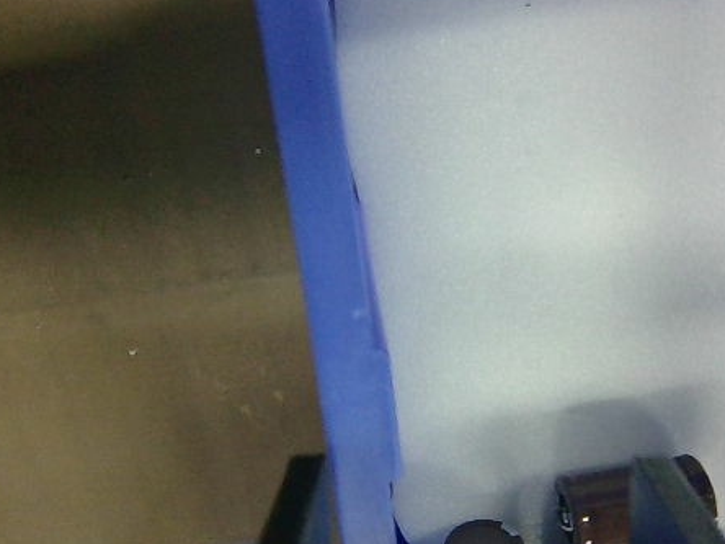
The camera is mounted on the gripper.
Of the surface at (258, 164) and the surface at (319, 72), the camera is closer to the surface at (319, 72).
